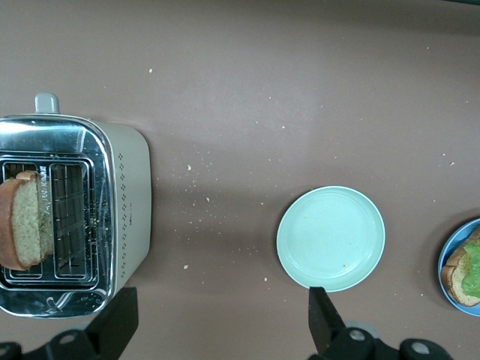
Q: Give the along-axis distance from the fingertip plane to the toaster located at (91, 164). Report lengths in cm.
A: ~17.3 centimetres
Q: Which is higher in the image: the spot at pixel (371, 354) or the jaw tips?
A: The jaw tips
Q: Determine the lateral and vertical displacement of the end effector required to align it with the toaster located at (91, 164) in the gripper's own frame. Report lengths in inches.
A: 6.4 inches to the left, 2.7 inches up
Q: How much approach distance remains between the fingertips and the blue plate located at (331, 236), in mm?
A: ~373 millimetres
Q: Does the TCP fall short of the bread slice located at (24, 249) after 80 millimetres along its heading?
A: Yep
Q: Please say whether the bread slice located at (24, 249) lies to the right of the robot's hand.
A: Nope
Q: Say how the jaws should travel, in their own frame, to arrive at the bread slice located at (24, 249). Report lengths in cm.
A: 22.5 centimetres to the left, 2.2 centimetres down, 14.5 centimetres forward
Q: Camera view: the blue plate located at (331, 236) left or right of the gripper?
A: Right
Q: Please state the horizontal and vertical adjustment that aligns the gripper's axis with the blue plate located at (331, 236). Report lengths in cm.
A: 17.5 centimetres to the right, 7.0 centimetres down
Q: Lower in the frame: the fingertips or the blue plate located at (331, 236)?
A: The fingertips
